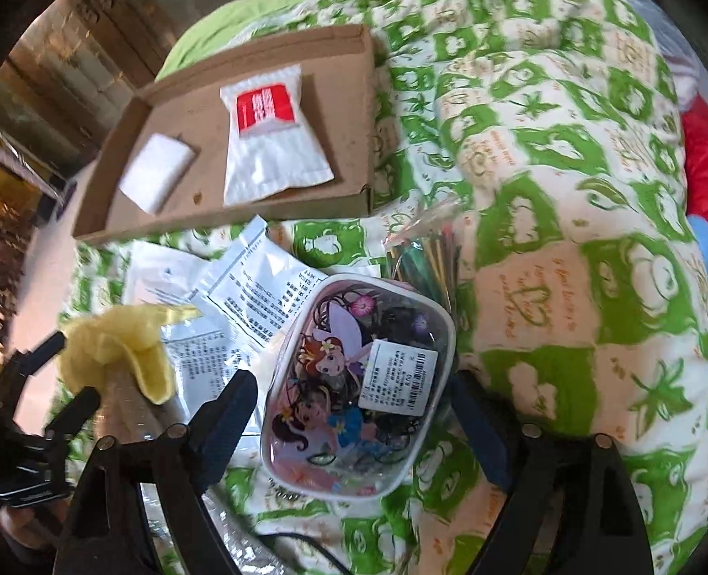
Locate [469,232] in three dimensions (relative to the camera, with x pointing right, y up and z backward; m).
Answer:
(0.057, 0.027, -0.130)

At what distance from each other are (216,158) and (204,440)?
220mm

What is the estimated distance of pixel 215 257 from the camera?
0.188m

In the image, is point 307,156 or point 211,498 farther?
point 307,156

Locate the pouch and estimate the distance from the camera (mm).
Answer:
[355,390], 107 mm

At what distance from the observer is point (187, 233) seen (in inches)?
7.64

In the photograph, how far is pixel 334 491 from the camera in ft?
0.311

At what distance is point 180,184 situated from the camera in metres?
0.203

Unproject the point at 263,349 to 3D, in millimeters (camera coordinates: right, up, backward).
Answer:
(-51, -35, -151)

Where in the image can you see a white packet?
(273, 147)

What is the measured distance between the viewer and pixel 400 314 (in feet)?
0.384

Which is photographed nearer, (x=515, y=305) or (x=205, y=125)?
(x=515, y=305)

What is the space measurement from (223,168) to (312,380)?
187 millimetres

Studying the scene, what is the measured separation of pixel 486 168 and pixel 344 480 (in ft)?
0.507

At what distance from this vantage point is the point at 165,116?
0.231m

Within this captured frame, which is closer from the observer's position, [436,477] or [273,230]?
[436,477]

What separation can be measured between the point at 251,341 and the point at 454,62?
28.1cm

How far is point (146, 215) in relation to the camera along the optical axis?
20.1 centimetres

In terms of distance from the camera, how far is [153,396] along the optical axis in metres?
0.137
